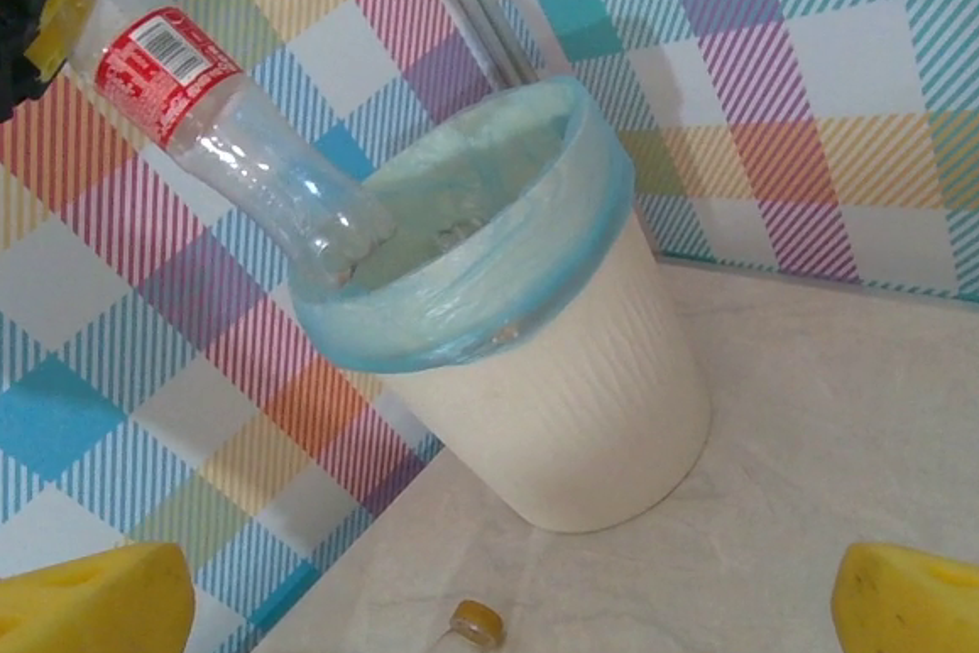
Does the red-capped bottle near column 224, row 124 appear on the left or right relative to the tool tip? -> Compared with the jaws, the red-capped bottle near column 224, row 124 is off to the left.
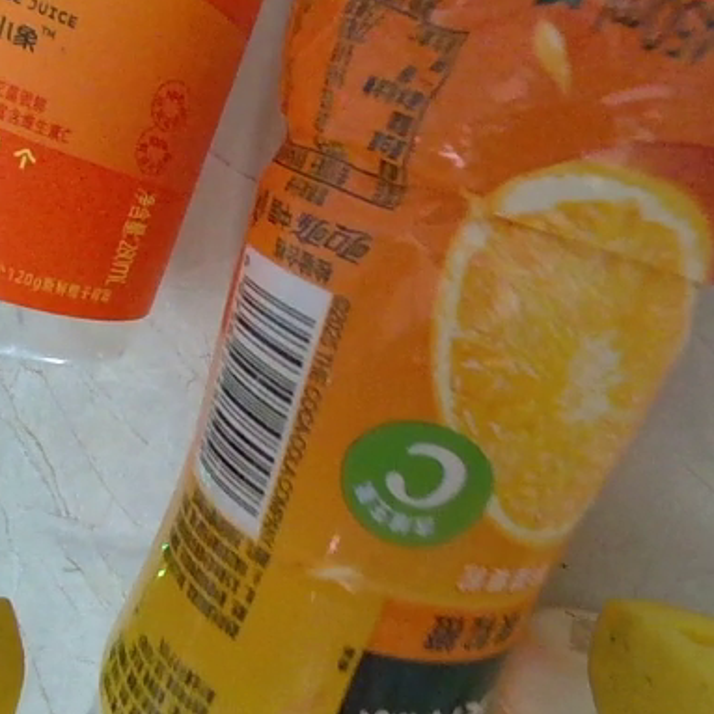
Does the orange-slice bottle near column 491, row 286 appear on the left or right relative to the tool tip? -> Compared with the jaws, the orange-slice bottle near column 491, row 286 is off to the right.
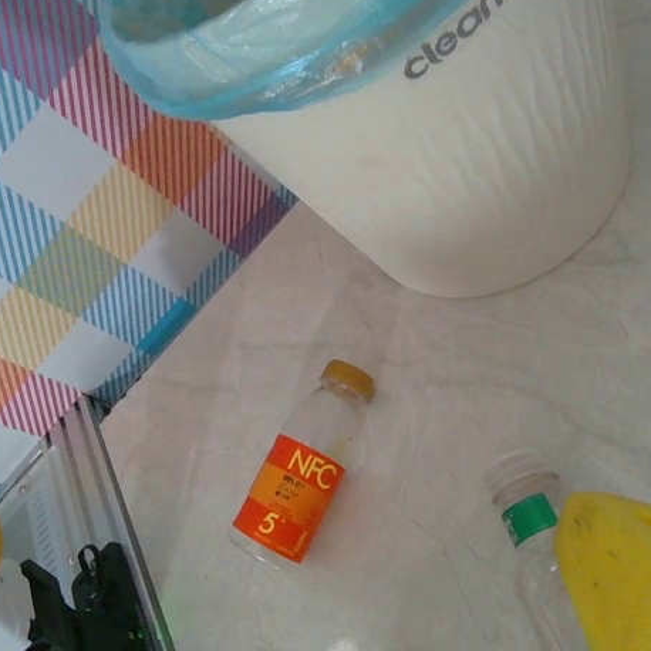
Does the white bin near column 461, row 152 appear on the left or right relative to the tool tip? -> Compared with the jaws, the white bin near column 461, row 152 is off to the right.
